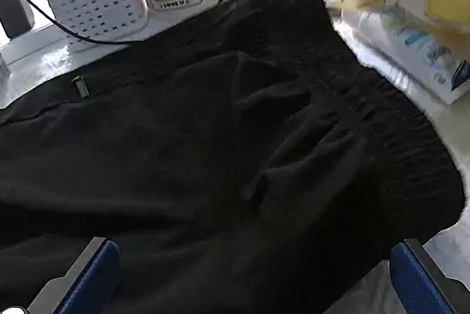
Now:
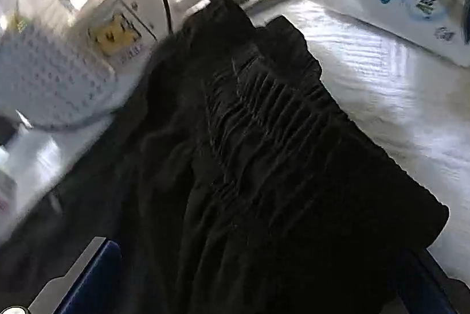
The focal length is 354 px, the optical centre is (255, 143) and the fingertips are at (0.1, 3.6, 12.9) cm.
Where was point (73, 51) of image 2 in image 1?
out of view
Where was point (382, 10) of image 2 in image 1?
[402, 49]
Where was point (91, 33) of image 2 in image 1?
out of view
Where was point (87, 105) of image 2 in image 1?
[117, 30]
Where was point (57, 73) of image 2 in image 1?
out of view
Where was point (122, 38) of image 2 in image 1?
out of view
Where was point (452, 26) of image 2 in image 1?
[446, 76]
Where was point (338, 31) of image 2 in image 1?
[363, 52]
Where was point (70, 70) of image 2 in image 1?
out of view
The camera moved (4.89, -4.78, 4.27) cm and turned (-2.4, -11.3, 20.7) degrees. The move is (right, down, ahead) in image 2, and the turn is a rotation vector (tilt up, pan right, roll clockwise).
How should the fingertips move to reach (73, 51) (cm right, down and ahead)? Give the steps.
Same point in image 1: out of view, so can't triangulate
Estimated depth ≈ 28.2 cm
Right of the camera ≈ -16.6 cm
Down from the camera ≈ -8.3 cm
From the fingertips = (right, down, depth) - fingertips = (-16.6, -8.3, 28.2) - (0.1, 3.6, 12.9) = (-16.7, -11.9, 15.3) cm
Is that point where the fingertips would close? no
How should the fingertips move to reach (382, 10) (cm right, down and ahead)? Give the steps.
Same point in image 1: (402, 49)
Lens distortion: large, but it mostly cancels out here
Corrected for the turn = (402, 49) rotated by (2.4, 11.3, -20.7) degrees = (441, -42)
Shift in x = 441 - 382 = 59 px
Pixels from centre = 441 - 255 = 186 px
Depth = (focal length × move right - pixels from centre × move ahead) / shift = (354 × 4.89 - 186 × 4.27) / 59 = (1731.06 - 794.22) / 59 = 936.84 / 59 = 15.9 cm
Right of the camera ≈ 6.3 cm
Down from the camera ≈ -6.6 cm
From the fingertips = (right, down, depth) - fingertips = (6.3, -6.6, 15.9) - (0.1, 3.6, 12.9) = (6.2, -10.2, 3.0) cm
Is that point where the fingertips would close? no
